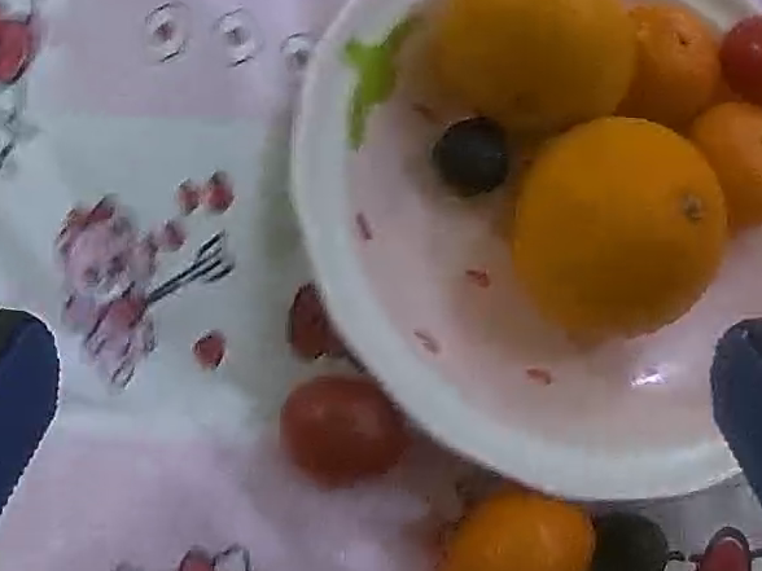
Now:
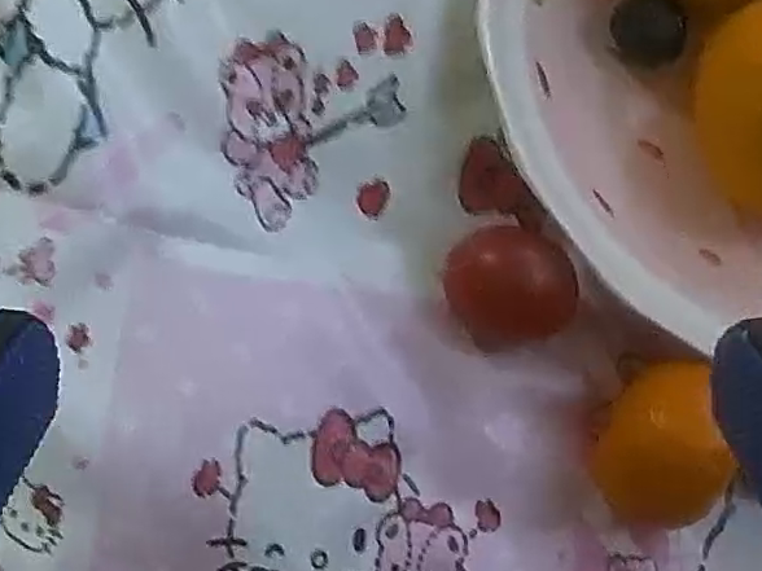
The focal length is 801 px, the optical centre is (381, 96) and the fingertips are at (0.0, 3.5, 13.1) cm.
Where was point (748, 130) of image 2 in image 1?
[565, 263]
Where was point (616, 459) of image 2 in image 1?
out of view
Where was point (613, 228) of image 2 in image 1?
[437, 367]
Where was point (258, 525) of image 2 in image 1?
out of view
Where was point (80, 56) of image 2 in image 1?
out of view
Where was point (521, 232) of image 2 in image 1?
[350, 378]
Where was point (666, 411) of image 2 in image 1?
[497, 538]
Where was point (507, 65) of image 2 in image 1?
[323, 222]
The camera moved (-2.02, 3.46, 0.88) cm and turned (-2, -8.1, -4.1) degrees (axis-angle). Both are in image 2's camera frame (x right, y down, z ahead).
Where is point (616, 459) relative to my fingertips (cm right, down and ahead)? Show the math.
In image 1: out of view, so can't triangulate
Estimated depth ≈ 16.9 cm
Right of the camera ≈ 5.5 cm
Down from the camera ≈ 8.5 cm
From the fingertips = (right, down, depth) - fingertips = (5.5, 8.5, 16.9) - (0.0, 3.5, 13.1) = (5.5, 5.0, 3.8) cm
Is that point where the fingertips would close? no
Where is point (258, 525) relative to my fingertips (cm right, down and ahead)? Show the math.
In image 1: out of view, so can't triangulate
Estimated depth ≈ 16.6 cm
Right of the camera ≈ -2.9 cm
Down from the camera ≈ 10.0 cm
From the fingertips = (right, down, depth) - fingertips = (-2.9, 10.0, 16.6) - (0.0, 3.5, 13.1) = (-2.9, 6.5, 3.5) cm
Is that point where the fingertips would close? no
